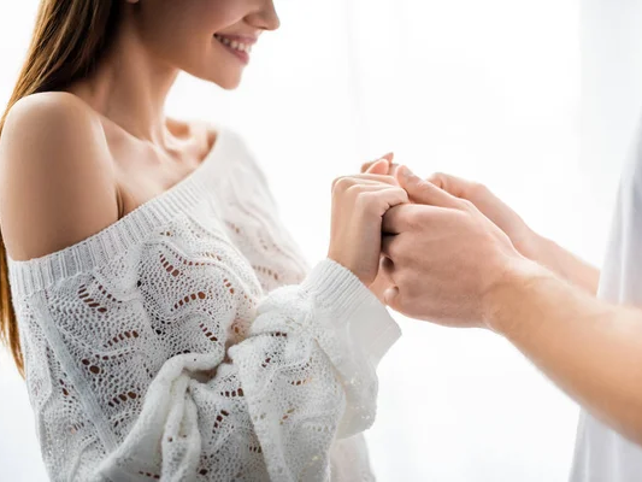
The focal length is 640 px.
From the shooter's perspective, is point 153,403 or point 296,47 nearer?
point 153,403

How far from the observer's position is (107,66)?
1.08 m

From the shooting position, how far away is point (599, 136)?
1.48 m

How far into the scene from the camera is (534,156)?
64.9 inches

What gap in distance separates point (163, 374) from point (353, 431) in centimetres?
28

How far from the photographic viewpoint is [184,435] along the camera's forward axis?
2.73 ft

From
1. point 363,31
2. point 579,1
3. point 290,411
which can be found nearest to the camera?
point 290,411

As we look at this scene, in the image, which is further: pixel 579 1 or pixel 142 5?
pixel 579 1

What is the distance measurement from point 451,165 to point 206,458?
1107 millimetres

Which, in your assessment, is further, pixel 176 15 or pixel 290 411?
pixel 176 15

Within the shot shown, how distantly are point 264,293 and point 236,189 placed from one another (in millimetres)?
231

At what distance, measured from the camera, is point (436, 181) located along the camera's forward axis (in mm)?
1161

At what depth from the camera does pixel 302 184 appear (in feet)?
6.19

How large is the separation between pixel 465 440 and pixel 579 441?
93 centimetres

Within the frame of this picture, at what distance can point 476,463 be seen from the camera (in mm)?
1681

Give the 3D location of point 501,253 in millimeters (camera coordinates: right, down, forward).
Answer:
(253, 18, 895)

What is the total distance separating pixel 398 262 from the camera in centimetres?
99

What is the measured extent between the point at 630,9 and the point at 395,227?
2.58ft

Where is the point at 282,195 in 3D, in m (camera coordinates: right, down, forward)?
(-0.11, -0.13, 1.90)

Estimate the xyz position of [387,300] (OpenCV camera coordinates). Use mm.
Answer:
(108, 98, 1049)

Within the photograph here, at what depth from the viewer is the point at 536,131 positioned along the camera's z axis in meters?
1.64

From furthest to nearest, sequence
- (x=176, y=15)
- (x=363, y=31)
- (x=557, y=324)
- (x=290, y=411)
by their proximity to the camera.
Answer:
(x=363, y=31), (x=176, y=15), (x=290, y=411), (x=557, y=324)

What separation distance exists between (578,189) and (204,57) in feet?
3.24
